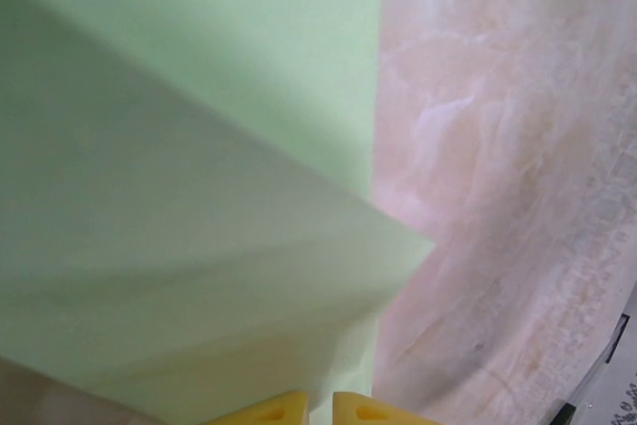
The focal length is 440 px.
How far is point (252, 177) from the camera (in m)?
0.064
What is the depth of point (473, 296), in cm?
14.3
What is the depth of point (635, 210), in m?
0.311
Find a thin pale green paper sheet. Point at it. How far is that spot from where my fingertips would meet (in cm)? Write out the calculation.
Where the fingertips would meet: at (320, 411), depth ≈ 9.4 cm
Thin pale green paper sheet: at (161, 264), depth ≈ 5.9 cm
Forward = object depth - fingertip depth = 5.9 - 9.4 = -3.5 cm
Right of the fingertips ≈ -2.2 cm
Down from the fingertips ≈ -3.3 cm
Straight-line distance = √(forward² + right² + down²) = √((-3.5)² + (-2.2)² + (-3.3)²) = 5.3 cm
